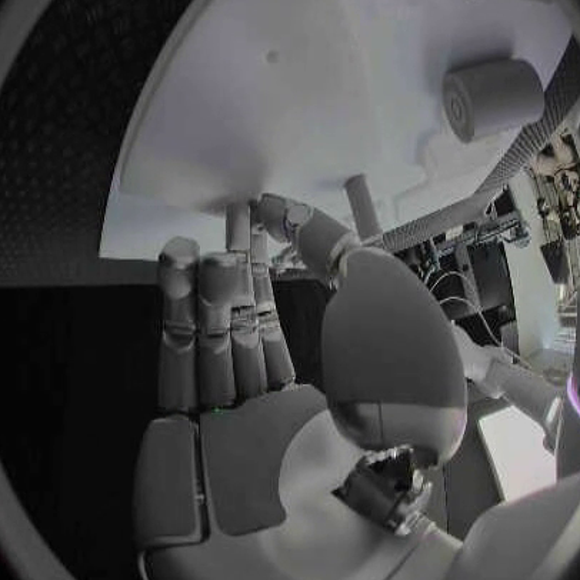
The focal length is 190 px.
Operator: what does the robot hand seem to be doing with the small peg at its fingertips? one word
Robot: grasping
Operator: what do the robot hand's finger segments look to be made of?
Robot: grey plastic or coated metal
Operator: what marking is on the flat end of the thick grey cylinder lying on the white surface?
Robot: concentric circles
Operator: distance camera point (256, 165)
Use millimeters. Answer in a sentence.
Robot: The range from the camera to point (256, 165) is 87 millimetres.
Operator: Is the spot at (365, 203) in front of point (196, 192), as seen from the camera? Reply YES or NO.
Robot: NO.
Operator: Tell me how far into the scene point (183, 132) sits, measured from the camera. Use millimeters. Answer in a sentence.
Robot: Point (183, 132) is at a depth of 56 millimetres.
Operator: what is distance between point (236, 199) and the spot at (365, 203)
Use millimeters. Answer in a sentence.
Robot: distance from point (236, 199) to the spot at (365, 203) is roughly 82 millimetres
